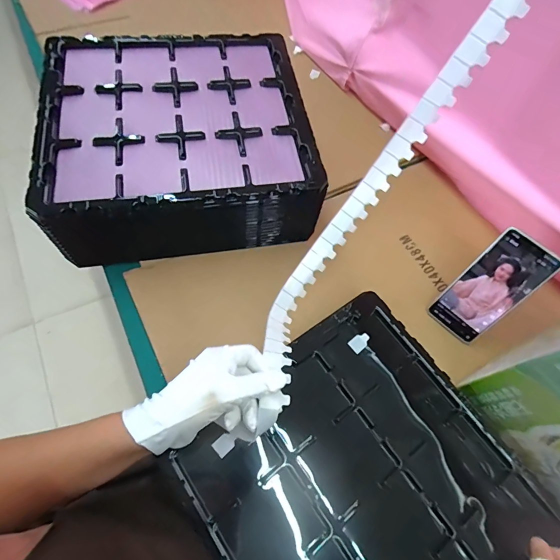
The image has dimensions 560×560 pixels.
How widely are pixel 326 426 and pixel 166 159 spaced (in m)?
0.408

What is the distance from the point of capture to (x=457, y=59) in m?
0.336

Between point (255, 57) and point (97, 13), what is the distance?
486 mm

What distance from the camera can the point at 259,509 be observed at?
41.5 centimetres

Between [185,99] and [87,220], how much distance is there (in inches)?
9.70

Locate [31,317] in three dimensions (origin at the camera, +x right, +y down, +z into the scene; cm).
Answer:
(-86.8, 13.0, 127.9)

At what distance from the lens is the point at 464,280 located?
1.720ft

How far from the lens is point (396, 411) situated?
0.454 meters

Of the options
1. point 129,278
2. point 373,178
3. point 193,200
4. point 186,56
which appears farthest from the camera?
point 186,56

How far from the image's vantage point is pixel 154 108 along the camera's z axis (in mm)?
546

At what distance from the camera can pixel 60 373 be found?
1406 millimetres

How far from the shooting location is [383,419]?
451 mm

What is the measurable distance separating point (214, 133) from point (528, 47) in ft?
1.377

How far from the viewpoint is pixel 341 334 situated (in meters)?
0.495

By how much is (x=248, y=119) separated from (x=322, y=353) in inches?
14.30

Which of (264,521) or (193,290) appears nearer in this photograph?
(264,521)

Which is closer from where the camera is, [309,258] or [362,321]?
[309,258]

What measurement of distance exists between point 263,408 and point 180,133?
39.5 cm

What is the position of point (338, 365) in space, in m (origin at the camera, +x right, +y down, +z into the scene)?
(0.075, 0.111, 0.474)

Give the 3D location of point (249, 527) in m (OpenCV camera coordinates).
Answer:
(-0.033, 0.272, 0.403)

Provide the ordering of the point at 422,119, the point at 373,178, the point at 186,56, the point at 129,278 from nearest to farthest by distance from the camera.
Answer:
1. the point at 422,119
2. the point at 373,178
3. the point at 129,278
4. the point at 186,56

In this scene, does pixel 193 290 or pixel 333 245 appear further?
pixel 193 290

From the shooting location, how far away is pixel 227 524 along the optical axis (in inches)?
15.84
